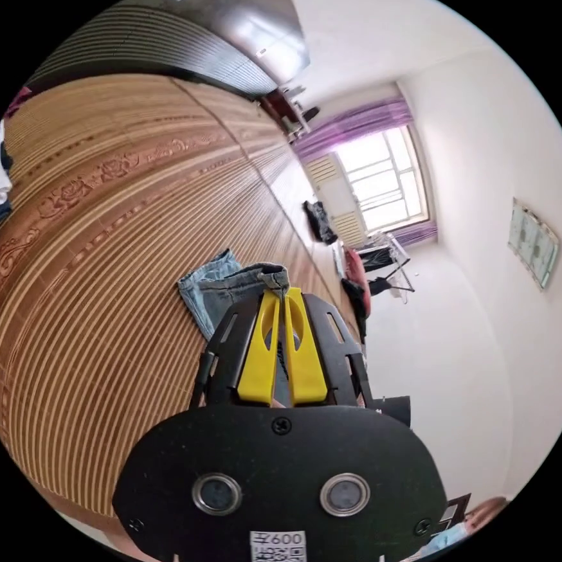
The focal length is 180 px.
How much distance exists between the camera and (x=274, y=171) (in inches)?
39.69

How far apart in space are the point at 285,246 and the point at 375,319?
364.2 cm

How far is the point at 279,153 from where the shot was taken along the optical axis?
124.4 centimetres

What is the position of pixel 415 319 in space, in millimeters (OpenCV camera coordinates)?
(2766, 753, 3116)

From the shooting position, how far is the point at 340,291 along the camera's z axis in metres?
1.528

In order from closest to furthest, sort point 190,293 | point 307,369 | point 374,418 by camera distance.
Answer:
1. point 374,418
2. point 307,369
3. point 190,293

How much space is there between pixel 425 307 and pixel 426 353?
3.340 ft

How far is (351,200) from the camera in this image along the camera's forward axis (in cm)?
423.8

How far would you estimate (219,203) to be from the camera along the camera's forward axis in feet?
1.740

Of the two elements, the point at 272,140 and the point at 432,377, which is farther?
the point at 432,377

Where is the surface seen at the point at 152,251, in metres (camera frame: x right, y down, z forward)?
(-0.259, -0.063, 0.317)

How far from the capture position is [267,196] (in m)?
0.828

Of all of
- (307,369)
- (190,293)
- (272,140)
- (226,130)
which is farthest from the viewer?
(272,140)

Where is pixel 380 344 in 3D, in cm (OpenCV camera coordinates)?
(201.3, 126.3, 322.9)

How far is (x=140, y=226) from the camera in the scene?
29.8 cm

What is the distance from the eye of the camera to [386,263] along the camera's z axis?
3363 millimetres

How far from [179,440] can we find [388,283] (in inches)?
154.96

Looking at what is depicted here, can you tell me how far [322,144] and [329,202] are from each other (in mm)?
1468

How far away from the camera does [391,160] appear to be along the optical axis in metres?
3.355

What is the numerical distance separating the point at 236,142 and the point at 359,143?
413.3 centimetres

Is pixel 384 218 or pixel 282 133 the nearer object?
pixel 282 133

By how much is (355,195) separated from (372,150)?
4.008 feet

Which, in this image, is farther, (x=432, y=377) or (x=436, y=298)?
(x=436, y=298)
